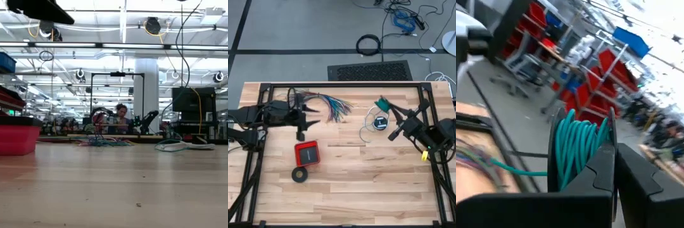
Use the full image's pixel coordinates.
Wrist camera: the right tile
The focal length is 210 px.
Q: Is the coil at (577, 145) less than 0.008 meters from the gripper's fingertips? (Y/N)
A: N
